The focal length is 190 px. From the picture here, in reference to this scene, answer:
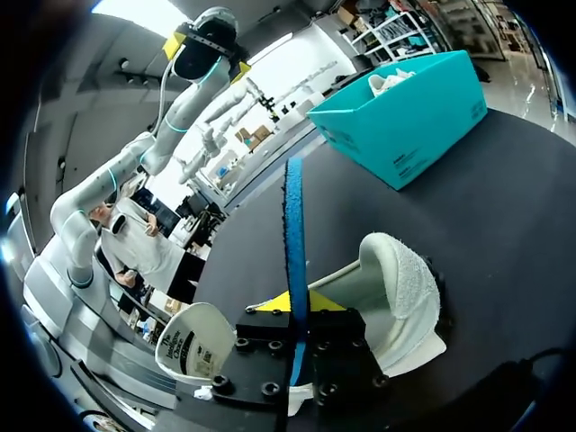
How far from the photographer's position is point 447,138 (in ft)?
0.712

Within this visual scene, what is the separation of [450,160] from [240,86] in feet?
5.091

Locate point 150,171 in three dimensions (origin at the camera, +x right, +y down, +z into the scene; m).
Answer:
(-0.540, -0.178, 0.497)

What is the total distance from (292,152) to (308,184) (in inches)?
26.23

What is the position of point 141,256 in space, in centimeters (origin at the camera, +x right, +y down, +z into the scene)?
(-101.9, 22.5, 86.5)

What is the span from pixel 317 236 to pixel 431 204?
0.632ft

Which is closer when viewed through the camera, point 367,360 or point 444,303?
point 367,360

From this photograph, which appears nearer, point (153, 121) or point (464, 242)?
point (464, 242)

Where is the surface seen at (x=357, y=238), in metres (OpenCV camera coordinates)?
(0.078, 0.023, 0.260)

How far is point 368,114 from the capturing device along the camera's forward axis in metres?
0.194

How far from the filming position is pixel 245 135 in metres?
3.822

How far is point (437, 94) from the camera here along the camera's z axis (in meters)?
0.176

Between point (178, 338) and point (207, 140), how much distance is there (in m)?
1.527

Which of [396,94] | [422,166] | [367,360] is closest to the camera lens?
[367,360]

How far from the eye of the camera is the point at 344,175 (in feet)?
1.317

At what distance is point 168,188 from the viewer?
12.823 ft

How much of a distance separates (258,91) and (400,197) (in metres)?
1.487

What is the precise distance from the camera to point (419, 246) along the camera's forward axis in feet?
0.602

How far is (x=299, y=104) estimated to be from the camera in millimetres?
1660

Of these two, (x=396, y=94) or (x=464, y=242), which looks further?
(x=396, y=94)

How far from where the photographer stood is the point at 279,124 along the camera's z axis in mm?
1782

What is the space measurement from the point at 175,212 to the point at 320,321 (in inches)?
119.95

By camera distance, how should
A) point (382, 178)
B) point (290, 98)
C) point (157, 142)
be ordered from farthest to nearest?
point (290, 98) → point (157, 142) → point (382, 178)
